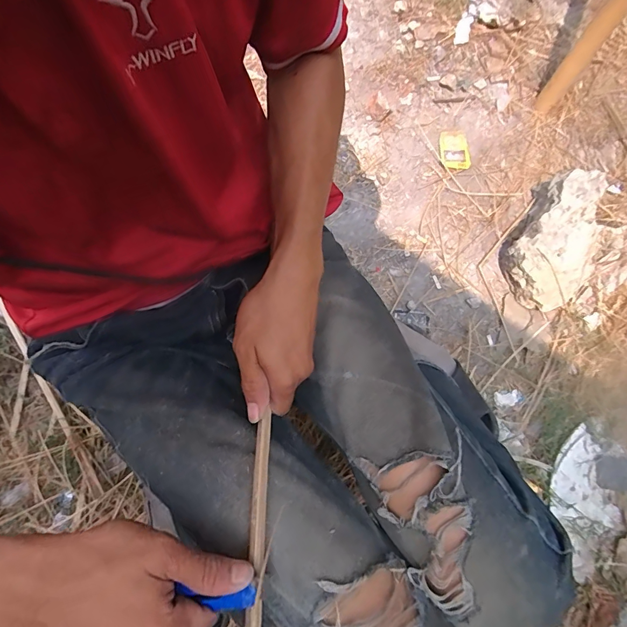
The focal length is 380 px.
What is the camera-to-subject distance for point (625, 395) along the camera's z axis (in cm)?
73.7

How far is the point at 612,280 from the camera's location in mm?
824

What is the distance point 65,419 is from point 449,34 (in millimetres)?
1218

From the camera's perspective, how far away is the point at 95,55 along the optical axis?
0.200 m

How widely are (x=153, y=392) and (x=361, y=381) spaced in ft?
0.650

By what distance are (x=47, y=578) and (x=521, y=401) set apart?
0.790 metres

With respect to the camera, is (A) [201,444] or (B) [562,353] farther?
(B) [562,353]

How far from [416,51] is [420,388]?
3.176ft

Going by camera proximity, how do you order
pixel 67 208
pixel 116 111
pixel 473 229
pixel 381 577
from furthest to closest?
1. pixel 473 229
2. pixel 381 577
3. pixel 67 208
4. pixel 116 111

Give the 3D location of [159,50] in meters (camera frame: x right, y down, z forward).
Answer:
(-0.094, -0.161, 0.230)

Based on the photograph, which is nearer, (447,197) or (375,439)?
(375,439)

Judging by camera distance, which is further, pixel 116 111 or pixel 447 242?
pixel 447 242

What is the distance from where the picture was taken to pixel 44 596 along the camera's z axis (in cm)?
23.0

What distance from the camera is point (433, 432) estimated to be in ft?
1.026

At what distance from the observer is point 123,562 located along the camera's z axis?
0.794ft

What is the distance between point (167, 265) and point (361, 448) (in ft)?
0.802

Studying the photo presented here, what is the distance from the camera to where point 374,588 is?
0.952 ft

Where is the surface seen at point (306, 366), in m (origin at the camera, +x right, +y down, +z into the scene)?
(-0.006, 0.046, 0.333)

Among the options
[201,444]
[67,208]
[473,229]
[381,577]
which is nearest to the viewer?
[67,208]

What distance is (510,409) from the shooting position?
29.96 inches

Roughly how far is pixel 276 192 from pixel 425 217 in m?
0.605

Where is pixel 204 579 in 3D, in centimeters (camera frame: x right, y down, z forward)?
(-7.3, 17.9, 25.3)

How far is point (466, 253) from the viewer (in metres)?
0.862
